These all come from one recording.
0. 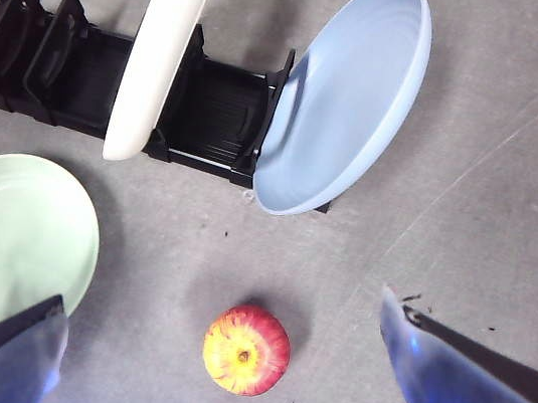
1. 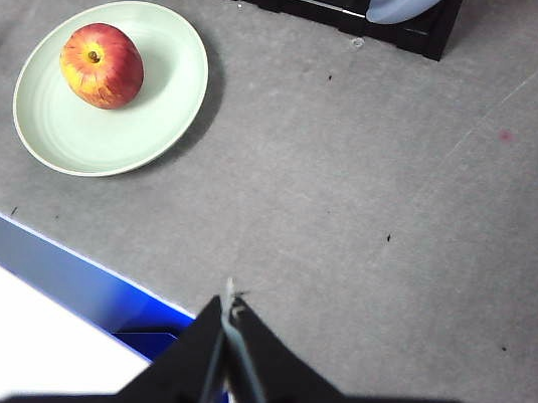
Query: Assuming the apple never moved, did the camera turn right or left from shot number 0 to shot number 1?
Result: right
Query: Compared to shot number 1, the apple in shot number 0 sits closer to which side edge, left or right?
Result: right
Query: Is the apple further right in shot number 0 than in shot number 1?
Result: yes
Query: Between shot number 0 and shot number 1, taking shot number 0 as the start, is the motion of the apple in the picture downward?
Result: no
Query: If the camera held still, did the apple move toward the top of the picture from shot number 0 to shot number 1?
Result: yes
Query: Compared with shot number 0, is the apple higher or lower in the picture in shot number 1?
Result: higher
